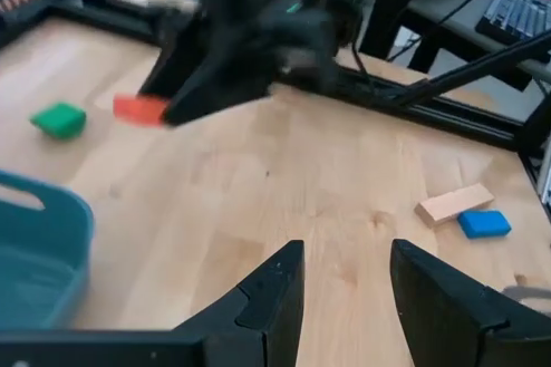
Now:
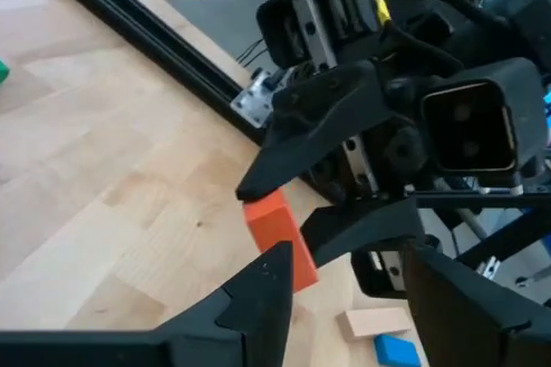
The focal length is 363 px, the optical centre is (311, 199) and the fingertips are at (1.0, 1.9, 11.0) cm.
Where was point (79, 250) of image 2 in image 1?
[187, 223]
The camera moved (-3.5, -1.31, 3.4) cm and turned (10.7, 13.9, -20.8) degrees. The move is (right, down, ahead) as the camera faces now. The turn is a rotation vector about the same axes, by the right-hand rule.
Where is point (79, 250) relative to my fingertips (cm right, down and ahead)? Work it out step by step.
Match in image 1: (187, 223)
Lens distortion: small
Without the rotation = (187, 223) rotated by (-10.7, -13.9, 20.8) degrees = (62, 228)
Parallax in y = 228 - 250 = -22 px
Pixels from centre = 228 - 199 = 29 px
Depth = (focal length * move down - pixels from centre * move ahead) / parallax = (363 * (-1.31) - 29 * 3.4) / (-22) = (-475.53 - 98.6) / (-22) = -574.13 / (-22) = 26.1 cm
Right of the camera: about -16.9 cm
Down from the camera: about 3.7 cm
Offset = (right, down, depth) - fingertips = (-16.9, 3.7, 26.1) - (1.0, 1.9, 11.0) = (-17.9, 1.8, 15.1) cm
Between the fingers? no
